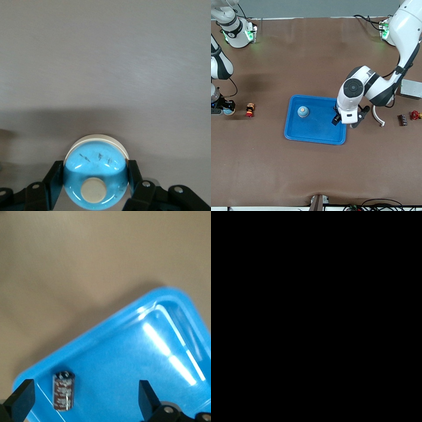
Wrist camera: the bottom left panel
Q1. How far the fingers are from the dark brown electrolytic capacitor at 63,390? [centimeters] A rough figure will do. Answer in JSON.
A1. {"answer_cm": 8}

